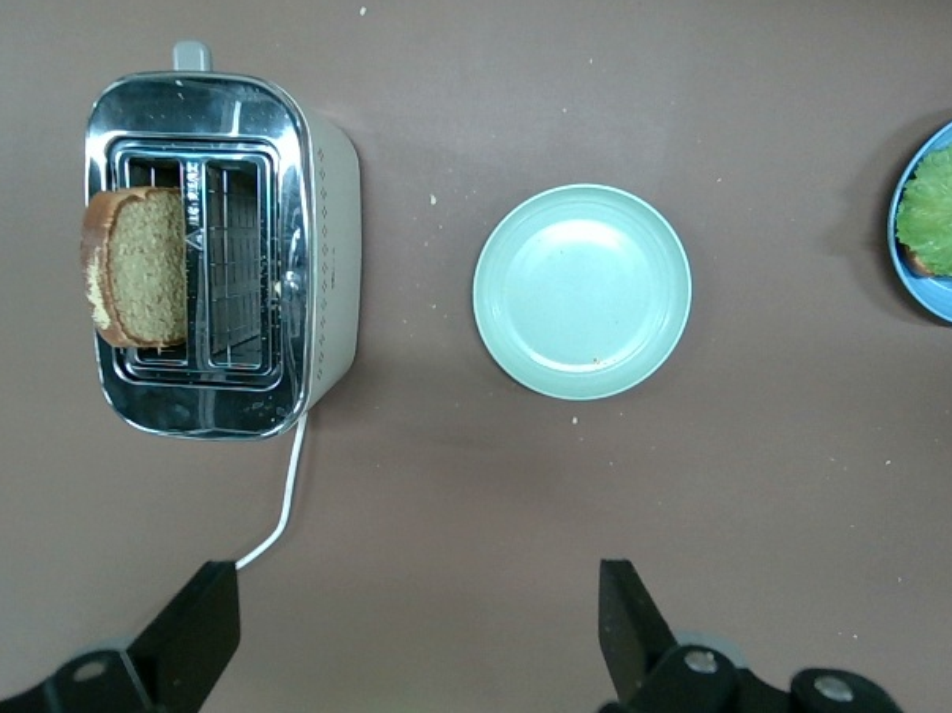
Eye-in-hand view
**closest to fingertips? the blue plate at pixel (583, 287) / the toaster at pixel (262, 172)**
The toaster.

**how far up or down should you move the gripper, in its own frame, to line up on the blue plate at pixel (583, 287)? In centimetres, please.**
Up: 7.6 cm.

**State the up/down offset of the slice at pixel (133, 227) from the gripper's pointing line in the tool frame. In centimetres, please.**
Up: 11.3 cm.

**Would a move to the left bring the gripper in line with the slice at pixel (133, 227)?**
Yes.

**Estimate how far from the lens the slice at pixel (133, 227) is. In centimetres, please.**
37.9 cm.

